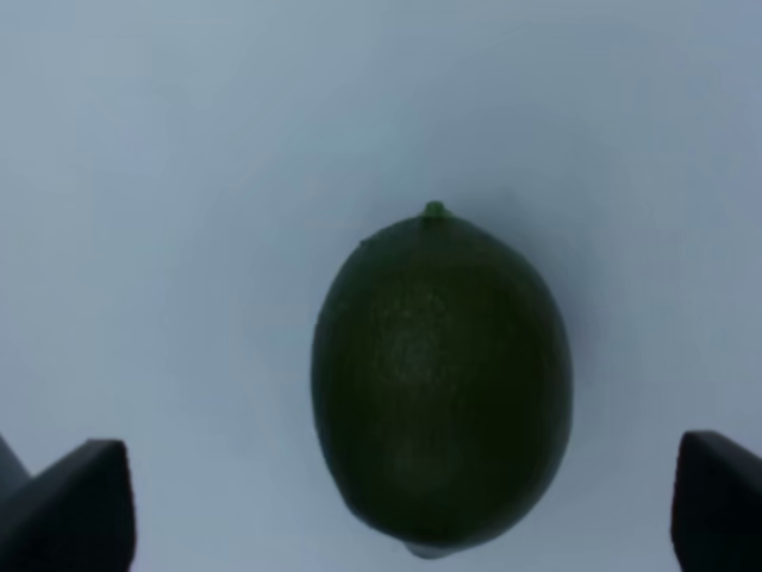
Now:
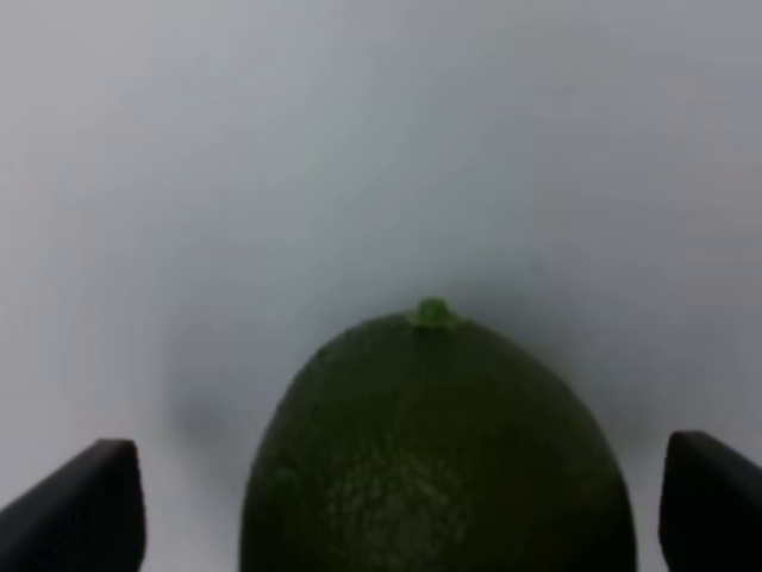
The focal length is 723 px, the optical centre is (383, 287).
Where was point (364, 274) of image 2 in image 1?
[387, 205]
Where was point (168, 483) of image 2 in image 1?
[247, 375]
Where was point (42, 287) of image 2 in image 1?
[157, 226]
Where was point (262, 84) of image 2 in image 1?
[310, 69]
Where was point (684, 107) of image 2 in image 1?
[606, 70]
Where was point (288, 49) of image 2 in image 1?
[328, 44]
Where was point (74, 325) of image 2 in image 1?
[179, 254]
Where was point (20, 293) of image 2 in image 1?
[141, 231]
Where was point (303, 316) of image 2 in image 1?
[343, 239]
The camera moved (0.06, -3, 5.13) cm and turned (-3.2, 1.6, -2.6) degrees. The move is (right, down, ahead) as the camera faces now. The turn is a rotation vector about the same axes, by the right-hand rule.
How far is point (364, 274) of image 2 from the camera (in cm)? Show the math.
In image 1: (387, 205)
Lens distortion: small
With the camera's turn undone = (387, 205) rotated by (3.2, -1.6, 2.6) degrees = (371, 164)
Shift in y = 164 − 274 = -110 px
Pixels from centre = 164 − 287 = -123 px
Depth = (focal length × move down − pixels from centre × move ahead) ÷ shift = (723 × (-3) − (-123) × 5.13) ÷ (-110) = (-2169 − (-630.99)) ÷ (-110) = -1538.01 ÷ (-110) = 14.0 cm
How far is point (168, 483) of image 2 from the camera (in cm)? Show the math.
In image 1: (247, 375)
Lens distortion: small
With the camera's turn undone = (247, 375) rotated by (3.2, -1.6, 2.6) degrees = (224, 328)
Shift in y = 328 − 483 = -155 px
Pixels from centre = 328 − 287 = 41 px
Depth = (focal length × move down − pixels from centre × move ahead) ÷ shift = (723 × (-3) − 41 × 5.13) ÷ (-155) = (-2169 − 210.33) ÷ (-155) = -2379.33 ÷ (-155) = 15.4 cm
